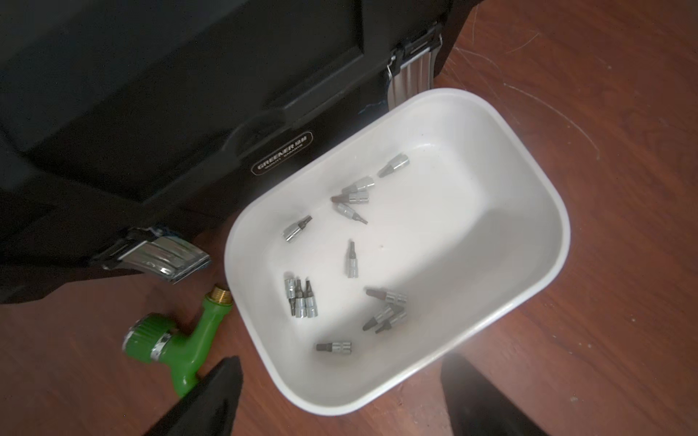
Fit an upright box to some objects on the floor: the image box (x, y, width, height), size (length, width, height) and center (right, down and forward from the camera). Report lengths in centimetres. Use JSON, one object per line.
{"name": "white plastic tub", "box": [225, 89, 345, 326], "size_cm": [25.1, 16.9, 6.6], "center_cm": [3.3, 2.1, 21.9]}

